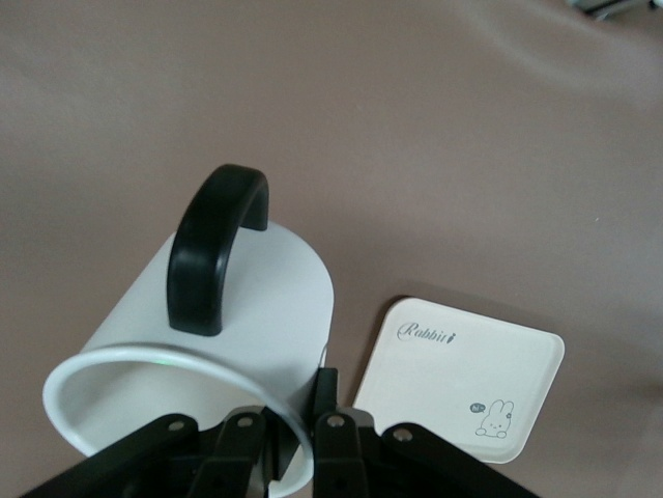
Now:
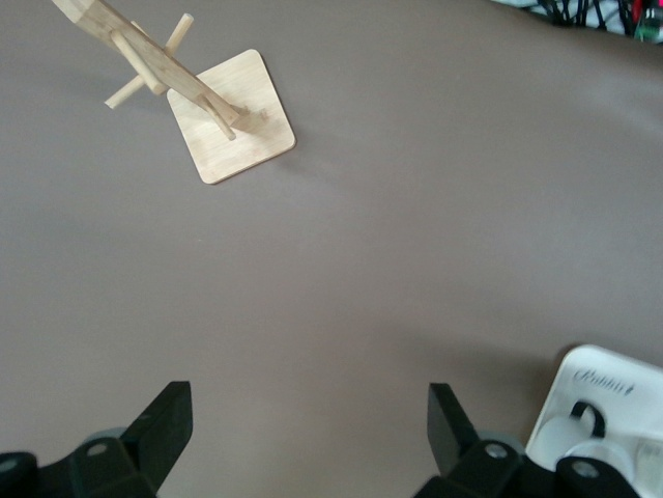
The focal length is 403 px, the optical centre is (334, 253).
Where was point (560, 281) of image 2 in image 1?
[383, 223]
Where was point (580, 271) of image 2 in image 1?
[404, 209]
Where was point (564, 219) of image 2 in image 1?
[386, 143]
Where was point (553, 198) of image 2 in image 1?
[373, 115]
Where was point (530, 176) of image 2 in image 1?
[345, 84]
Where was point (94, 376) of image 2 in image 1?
out of view
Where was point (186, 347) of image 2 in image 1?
out of view
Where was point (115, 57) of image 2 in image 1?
out of view
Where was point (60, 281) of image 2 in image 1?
out of view
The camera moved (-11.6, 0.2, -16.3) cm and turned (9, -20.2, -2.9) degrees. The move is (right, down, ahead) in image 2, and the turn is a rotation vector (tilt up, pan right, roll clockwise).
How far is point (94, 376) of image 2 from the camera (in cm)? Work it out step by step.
Match in image 1: out of view, so can't triangulate
Depth by eye ≈ 68.1 cm
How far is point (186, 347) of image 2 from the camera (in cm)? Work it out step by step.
Match in image 1: out of view, so can't triangulate
Depth by eye ≈ 66.2 cm
